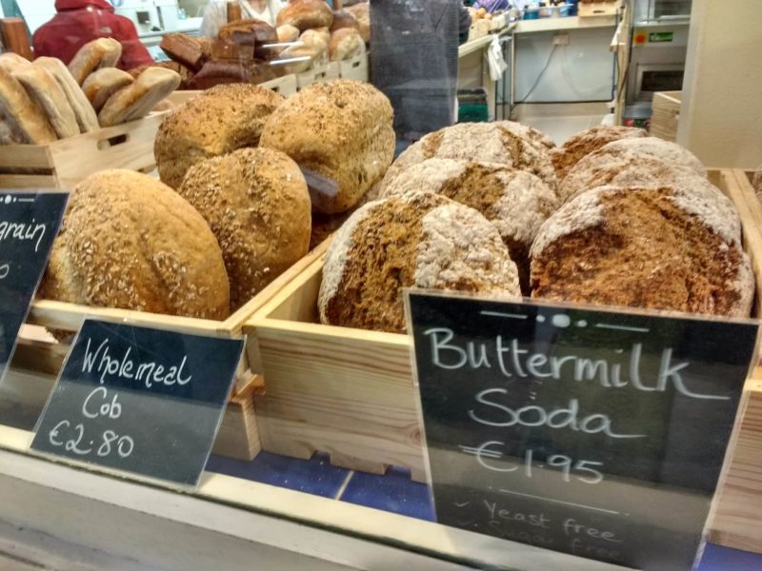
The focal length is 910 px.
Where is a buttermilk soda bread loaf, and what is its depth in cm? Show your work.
Pixel: (646, 250)
Edge pixels: (531, 246), (747, 258)
Apparent size = sqrt((747 - 531)^2 + (258 - 246)^2) = 216 px
Actual size: about 18.3 cm
Distance = focal length * actual size / apparent size = 910 * 18.3 / 216 = 77.1 cm
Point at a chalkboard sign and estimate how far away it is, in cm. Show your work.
Pixel: (140, 400)
Edge pixels: (39, 421), (231, 383)
Apparent size = sqrt((231 - 39)^2 + (421 - 383)^2) = 196 px
Actual size: about 15.6 cm
Distance = focal length * actual size / apparent size = 910 * 15.6 / 196 = 72.4 cm
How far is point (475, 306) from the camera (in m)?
0.60
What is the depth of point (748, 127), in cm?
104.5
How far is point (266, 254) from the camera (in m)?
0.90
